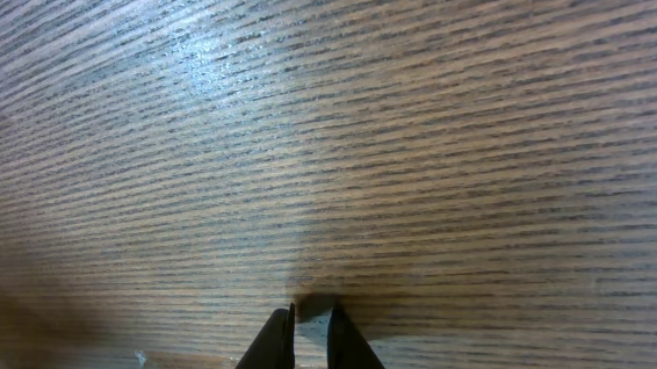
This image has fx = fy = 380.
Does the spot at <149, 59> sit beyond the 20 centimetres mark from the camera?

no

